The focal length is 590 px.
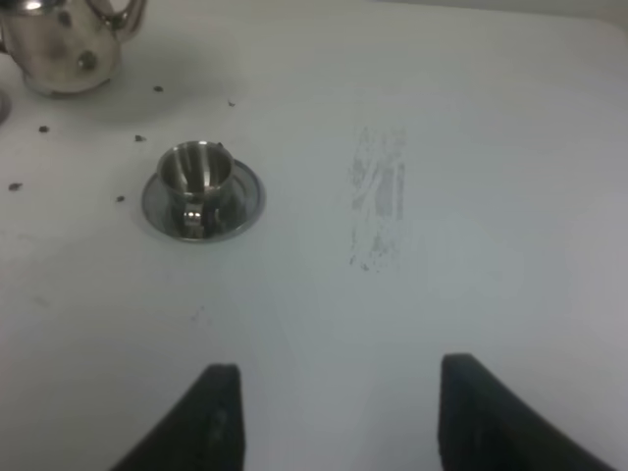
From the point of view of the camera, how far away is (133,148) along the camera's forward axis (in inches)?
20.15

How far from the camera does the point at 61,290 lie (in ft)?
1.365

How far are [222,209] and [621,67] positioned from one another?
0.437 metres

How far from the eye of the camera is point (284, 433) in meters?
0.355

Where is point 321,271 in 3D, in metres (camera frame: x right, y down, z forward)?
(0.007, 0.023, 0.431)

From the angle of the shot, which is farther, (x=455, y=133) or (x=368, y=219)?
(x=455, y=133)

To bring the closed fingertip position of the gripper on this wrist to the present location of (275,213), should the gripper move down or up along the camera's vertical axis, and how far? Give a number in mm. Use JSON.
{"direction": "up", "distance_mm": 51}

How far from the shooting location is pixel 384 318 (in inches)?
16.02

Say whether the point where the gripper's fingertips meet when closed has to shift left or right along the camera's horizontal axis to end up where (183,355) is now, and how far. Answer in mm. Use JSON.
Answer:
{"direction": "left", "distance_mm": 88}

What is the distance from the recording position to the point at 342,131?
0.531 metres

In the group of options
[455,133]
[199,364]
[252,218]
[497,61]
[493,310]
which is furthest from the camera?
[497,61]

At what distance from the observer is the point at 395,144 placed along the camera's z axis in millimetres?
521

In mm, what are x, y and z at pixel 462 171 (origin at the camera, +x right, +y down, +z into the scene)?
(127, -58, 502)

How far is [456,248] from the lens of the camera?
0.447m

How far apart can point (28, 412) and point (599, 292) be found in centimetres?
38.5

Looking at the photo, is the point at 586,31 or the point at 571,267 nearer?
the point at 571,267

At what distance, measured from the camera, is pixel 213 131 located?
52.8 centimetres

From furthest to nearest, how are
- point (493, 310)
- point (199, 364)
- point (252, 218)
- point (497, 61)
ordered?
point (497, 61), point (252, 218), point (493, 310), point (199, 364)

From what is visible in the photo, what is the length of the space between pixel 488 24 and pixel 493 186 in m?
0.252

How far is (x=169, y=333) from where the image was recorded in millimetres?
396

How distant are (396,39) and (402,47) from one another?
0.047ft

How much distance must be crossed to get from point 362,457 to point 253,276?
5.82 inches

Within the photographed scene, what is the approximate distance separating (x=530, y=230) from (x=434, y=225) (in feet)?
0.242

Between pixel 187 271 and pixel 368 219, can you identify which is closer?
pixel 187 271

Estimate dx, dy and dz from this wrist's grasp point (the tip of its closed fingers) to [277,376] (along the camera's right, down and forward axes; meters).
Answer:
(-0.027, 0.057, 0.258)

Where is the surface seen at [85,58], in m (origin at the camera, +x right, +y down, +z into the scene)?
(-0.189, -0.152, 0.500)

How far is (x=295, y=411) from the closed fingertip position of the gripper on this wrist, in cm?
25.5
